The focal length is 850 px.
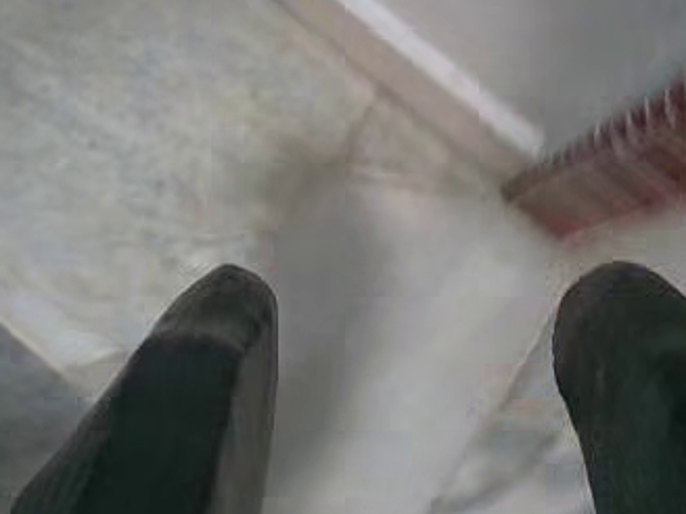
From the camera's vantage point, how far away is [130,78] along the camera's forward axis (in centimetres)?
66.0

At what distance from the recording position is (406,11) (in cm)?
56.8

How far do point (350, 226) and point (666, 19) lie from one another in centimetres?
32.6

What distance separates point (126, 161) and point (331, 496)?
0.301 m

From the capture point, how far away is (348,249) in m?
0.667

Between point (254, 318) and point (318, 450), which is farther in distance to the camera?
point (318, 450)

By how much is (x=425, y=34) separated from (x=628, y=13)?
19.4cm

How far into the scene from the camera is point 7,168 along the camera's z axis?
64.6cm

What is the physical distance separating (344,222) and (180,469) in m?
0.607

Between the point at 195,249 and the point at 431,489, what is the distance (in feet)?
0.853

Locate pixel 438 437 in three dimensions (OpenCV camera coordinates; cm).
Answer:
(7.3, 14.1, 66.3)

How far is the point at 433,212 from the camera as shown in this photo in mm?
676

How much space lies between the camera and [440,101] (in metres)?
0.625

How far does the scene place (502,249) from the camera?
0.680 m

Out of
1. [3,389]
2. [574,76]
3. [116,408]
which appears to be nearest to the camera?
[116,408]

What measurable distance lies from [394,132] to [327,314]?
15.4 centimetres

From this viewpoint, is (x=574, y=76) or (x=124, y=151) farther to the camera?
(x=124, y=151)

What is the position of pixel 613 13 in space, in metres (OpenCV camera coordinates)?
(0.131, -0.118, 0.411)

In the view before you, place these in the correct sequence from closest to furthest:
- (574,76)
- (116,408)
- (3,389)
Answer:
1. (116,408)
2. (574,76)
3. (3,389)

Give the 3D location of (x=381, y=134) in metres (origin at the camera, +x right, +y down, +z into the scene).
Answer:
(0.030, -0.097, 0.676)

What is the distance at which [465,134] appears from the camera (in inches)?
25.53

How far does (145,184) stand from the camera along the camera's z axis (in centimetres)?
65.5
